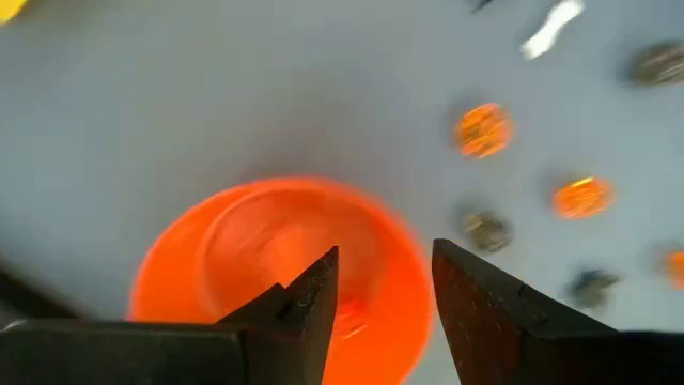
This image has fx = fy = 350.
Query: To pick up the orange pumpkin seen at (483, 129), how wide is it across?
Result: About 0.026 metres
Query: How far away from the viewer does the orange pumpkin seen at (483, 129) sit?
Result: About 0.164 metres
